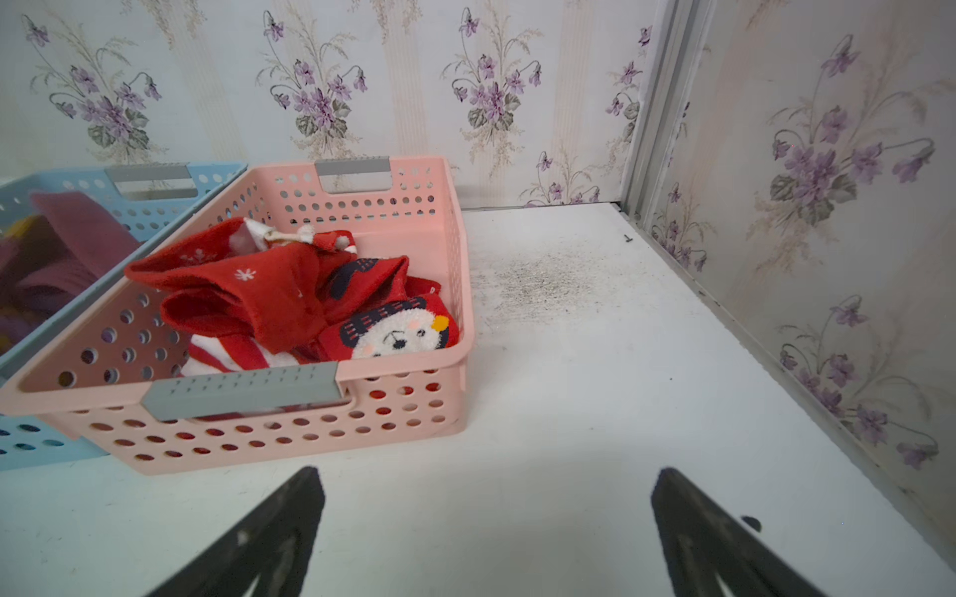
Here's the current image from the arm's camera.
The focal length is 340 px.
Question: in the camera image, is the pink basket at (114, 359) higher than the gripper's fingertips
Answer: yes

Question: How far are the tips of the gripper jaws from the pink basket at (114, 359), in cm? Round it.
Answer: 23 cm

